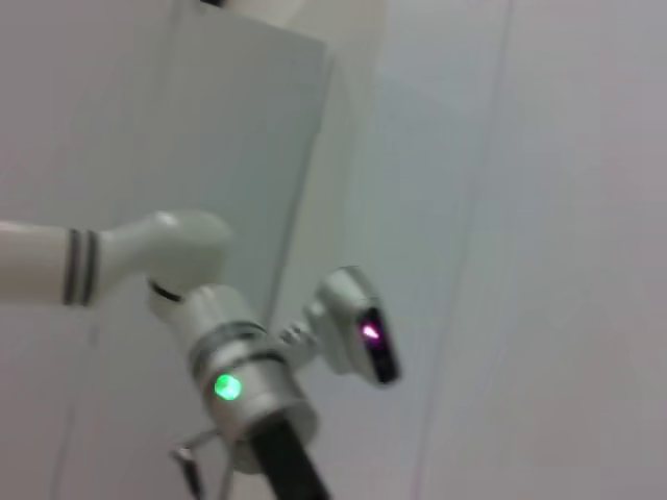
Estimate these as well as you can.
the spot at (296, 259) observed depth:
1264 mm.
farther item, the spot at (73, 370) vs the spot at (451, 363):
The spot at (73, 370).
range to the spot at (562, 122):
579 mm.
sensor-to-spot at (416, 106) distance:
889 mm.
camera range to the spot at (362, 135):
1064 mm.
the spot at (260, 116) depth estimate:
1338 mm.
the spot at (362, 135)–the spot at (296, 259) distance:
317 mm.
